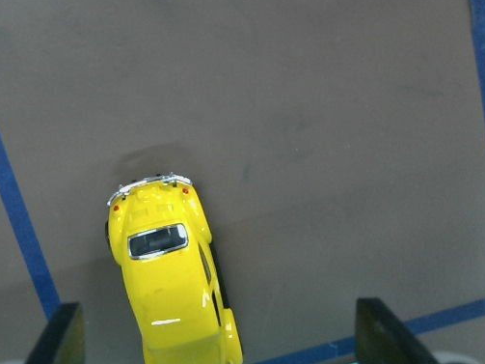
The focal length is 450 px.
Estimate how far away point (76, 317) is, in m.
0.138
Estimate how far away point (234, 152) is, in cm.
21.9
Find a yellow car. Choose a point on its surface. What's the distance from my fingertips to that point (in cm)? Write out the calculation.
Where the fingertips would meet: at (216, 310), depth: about 16.0 cm
Yellow car: at (158, 235), depth: about 19.6 cm
Forward = object depth - fingertip depth = 19.6 - 16.0 = 3.6 cm
Right of the fingertips: about -2.3 cm
Down from the fingertips: about -2.0 cm
Total distance = sqrt(forward^2 + right^2 + down^2) = sqrt(3.6^2 + (-2.3)^2 + (-2.0)^2) = 4.7 cm
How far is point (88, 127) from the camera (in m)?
0.215
